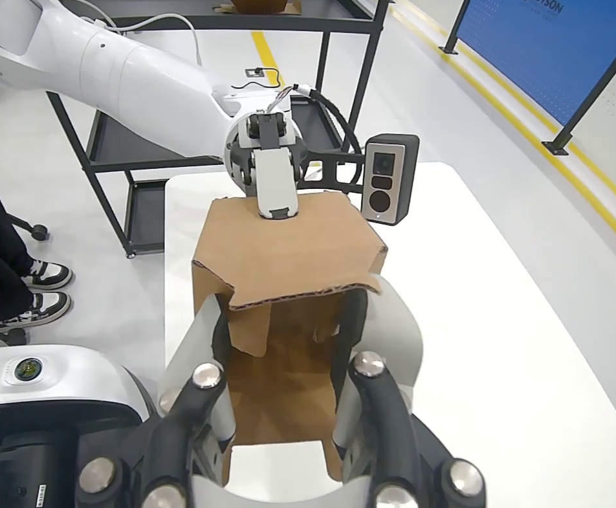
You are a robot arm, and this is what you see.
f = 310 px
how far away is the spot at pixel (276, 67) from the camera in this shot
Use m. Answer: approximately 2.11 meters
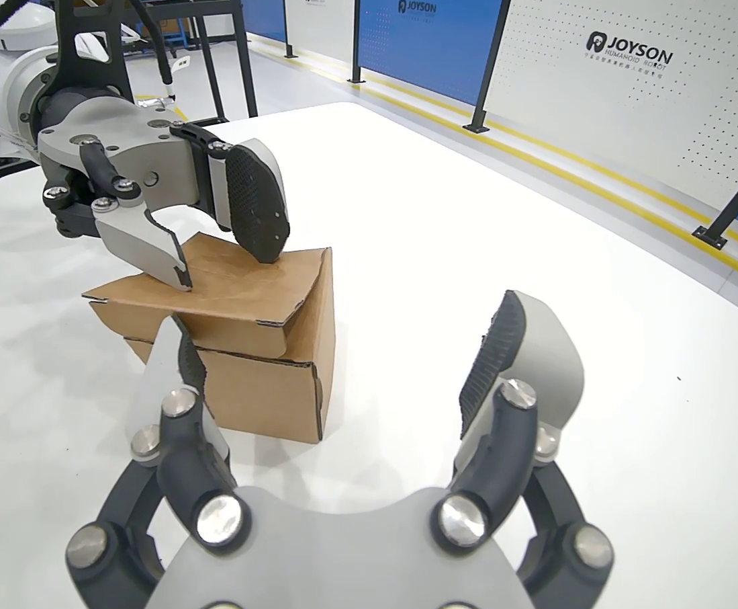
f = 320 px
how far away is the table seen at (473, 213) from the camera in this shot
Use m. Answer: approximately 0.36 meters
